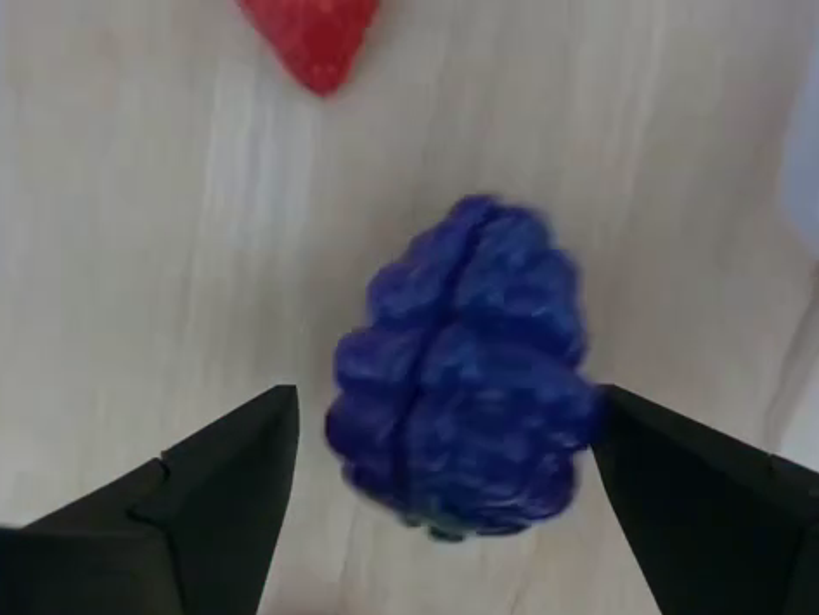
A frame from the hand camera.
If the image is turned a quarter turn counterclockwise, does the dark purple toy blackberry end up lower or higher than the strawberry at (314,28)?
higher
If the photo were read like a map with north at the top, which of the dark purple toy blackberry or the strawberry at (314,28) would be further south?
the dark purple toy blackberry
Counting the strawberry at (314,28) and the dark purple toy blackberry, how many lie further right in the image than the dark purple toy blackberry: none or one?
none
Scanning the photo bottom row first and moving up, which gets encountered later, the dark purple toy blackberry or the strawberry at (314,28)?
the strawberry
